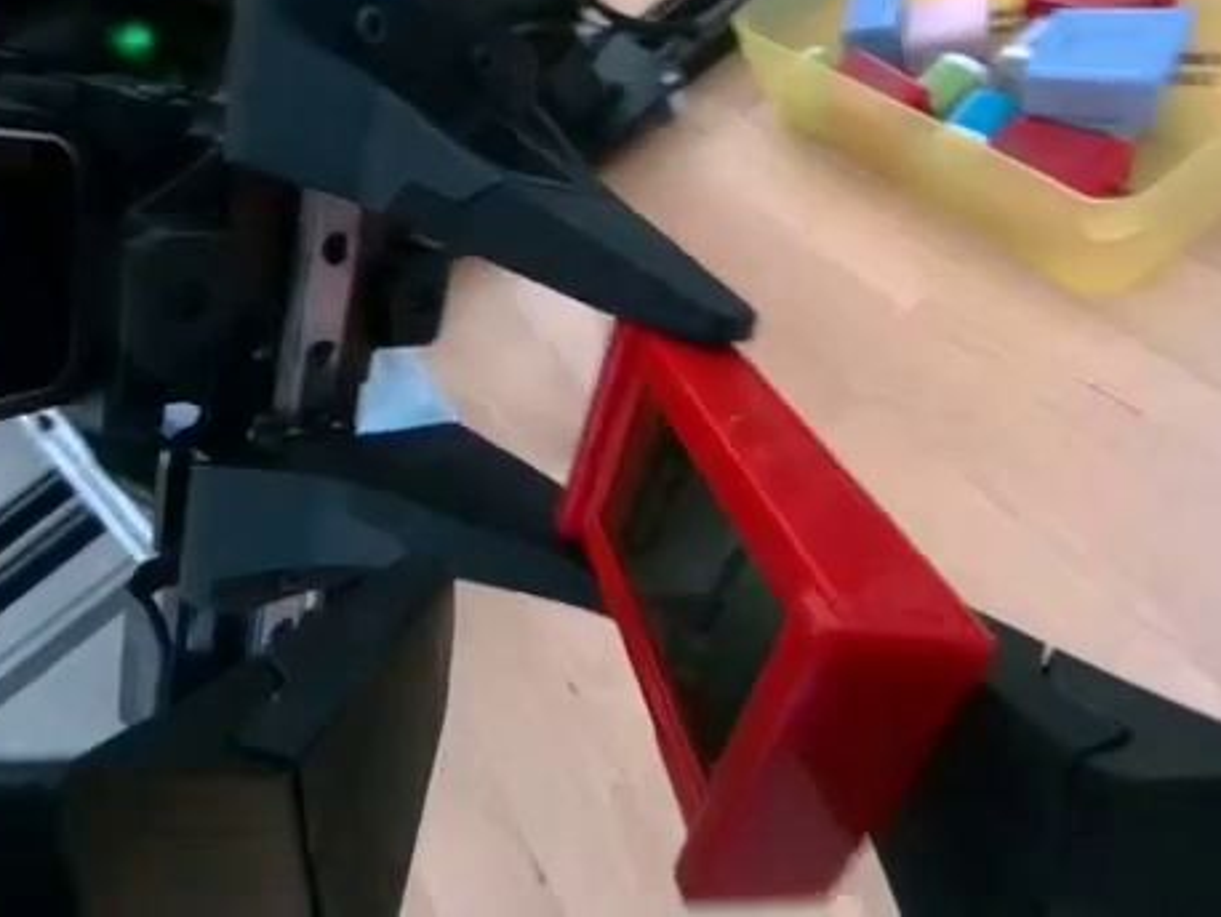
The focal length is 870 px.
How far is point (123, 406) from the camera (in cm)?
15.3
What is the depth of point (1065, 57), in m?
0.389
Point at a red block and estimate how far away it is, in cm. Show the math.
Pixel: (1083, 158)
Endpoints: (993, 139), (1127, 172)
Size in the image = √((1127 − 993)² + (172 − 139)²) = 138 px
Actual size ≈ 5.9 cm
Depth = focal length × actual size / size in the image = 870 × 5.9 / 138 = 37.2 cm
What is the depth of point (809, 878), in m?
0.079
